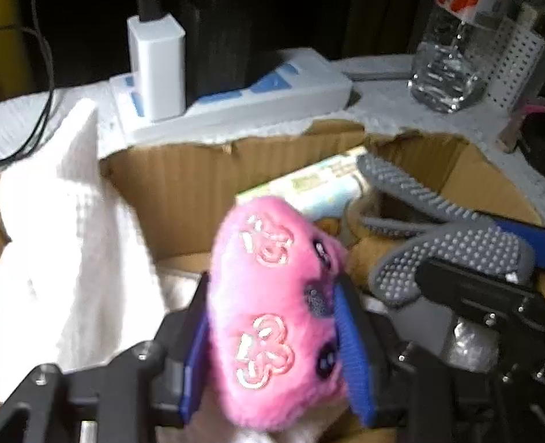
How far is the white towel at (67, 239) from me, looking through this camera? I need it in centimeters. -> About 9.3 cm
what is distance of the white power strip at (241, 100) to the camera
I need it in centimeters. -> About 23.6 cm
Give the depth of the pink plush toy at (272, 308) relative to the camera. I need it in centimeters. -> About 9.4 cm
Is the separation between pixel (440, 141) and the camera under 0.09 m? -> No
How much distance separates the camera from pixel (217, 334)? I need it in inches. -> About 3.6 in
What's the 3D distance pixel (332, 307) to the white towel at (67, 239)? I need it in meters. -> About 0.083 m
